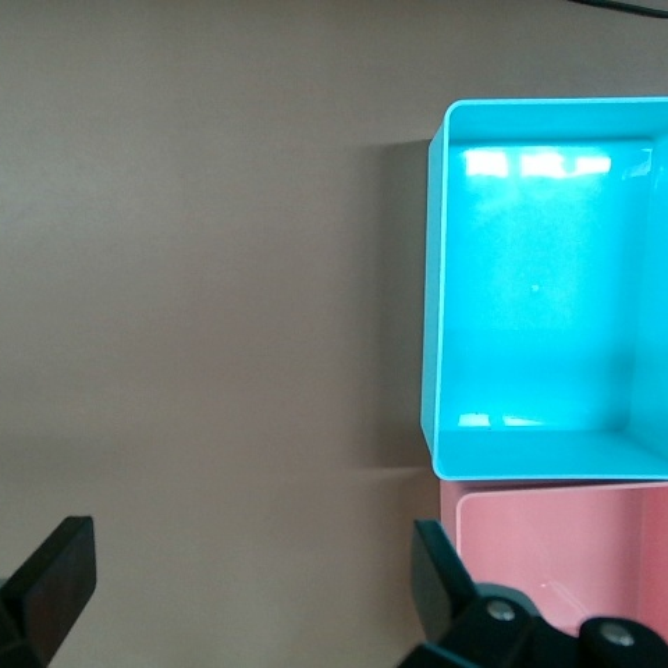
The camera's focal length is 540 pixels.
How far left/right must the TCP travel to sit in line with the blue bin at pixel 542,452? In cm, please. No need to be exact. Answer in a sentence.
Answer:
Lining my fingers up with the blue bin at pixel 542,452 takes a sideways move of 25 cm right.
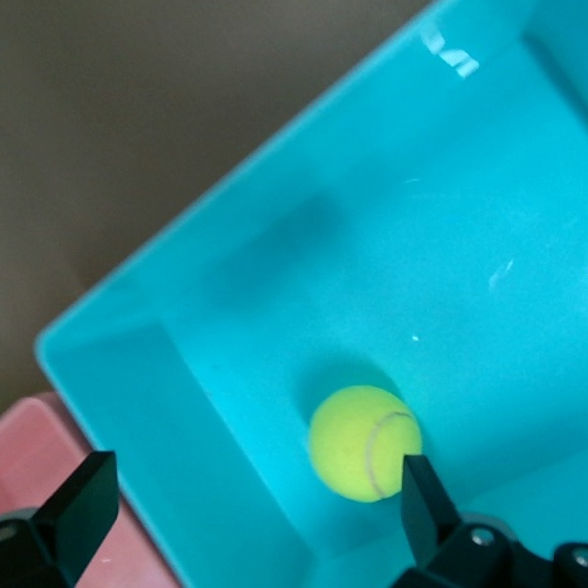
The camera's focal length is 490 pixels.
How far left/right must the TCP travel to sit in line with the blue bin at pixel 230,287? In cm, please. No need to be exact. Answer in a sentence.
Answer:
Lining my fingers up with the blue bin at pixel 230,287 takes a sideways move of 3 cm left.
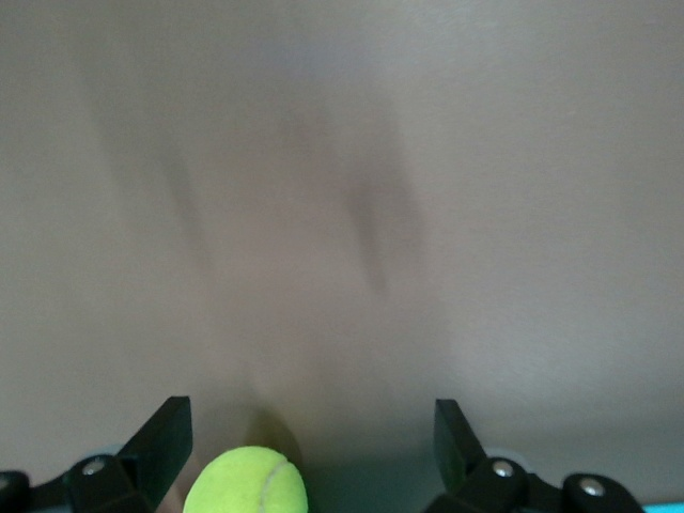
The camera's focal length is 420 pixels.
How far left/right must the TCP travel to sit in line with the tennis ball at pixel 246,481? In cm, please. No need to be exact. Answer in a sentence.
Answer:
Lining my fingers up with the tennis ball at pixel 246,481 takes a sideways move of 4 cm left.
